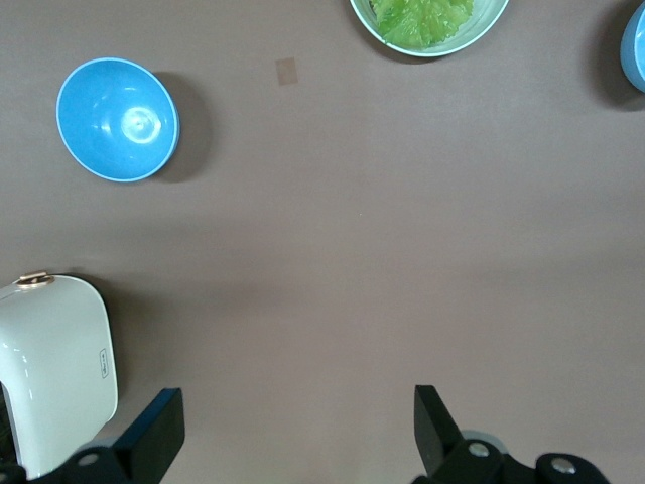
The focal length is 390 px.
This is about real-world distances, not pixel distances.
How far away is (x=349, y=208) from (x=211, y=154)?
0.19 meters

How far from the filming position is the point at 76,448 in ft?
1.57

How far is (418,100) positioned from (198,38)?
0.918 feet

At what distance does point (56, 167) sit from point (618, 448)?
0.92m

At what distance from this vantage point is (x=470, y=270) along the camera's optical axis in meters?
0.54

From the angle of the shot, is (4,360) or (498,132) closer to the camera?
(4,360)

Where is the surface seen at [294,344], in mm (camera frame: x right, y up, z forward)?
(-44, -141, 562)

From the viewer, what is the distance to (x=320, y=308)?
55.0 cm

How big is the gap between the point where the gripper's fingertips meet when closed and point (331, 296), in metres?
0.38

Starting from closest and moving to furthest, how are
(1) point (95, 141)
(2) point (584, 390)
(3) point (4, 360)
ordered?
(3) point (4, 360) < (1) point (95, 141) < (2) point (584, 390)

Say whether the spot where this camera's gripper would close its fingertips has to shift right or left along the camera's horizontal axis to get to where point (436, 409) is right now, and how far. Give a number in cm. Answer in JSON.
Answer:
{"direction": "right", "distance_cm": 4.7}

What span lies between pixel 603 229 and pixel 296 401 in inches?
19.63

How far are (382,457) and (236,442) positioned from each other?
0.23 metres

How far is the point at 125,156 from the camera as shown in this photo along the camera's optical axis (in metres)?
0.48

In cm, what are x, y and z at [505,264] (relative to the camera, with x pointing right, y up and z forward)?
(25.0, -2.6, 54.0)

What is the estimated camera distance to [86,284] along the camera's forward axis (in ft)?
1.70

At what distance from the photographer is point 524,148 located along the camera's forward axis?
505 mm

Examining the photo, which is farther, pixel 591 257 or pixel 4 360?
pixel 591 257

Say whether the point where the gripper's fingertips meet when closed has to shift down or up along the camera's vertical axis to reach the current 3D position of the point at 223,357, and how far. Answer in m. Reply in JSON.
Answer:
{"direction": "down", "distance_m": 0.099}

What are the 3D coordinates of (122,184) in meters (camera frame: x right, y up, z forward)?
(-0.265, 0.081, 0.506)

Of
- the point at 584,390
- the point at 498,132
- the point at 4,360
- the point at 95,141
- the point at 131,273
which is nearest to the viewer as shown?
the point at 4,360

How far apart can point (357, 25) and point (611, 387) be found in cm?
63.4

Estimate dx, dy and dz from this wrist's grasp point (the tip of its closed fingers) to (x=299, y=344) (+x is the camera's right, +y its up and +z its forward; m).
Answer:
(-0.027, -0.079, 0.398)

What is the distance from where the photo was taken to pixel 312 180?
0.51 metres

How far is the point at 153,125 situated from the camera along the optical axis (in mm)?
477

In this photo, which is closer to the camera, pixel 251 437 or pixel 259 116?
pixel 259 116

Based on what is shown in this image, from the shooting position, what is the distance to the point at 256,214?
0.52 metres
